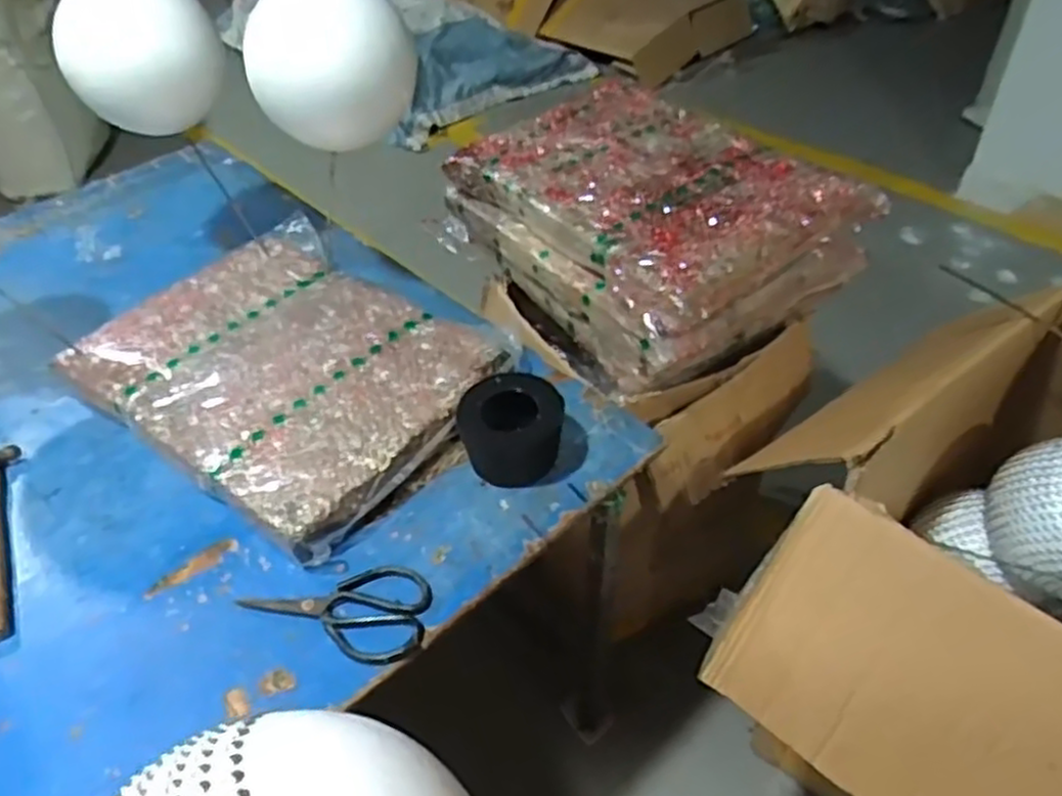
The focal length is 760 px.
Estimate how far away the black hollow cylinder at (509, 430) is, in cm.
84.2
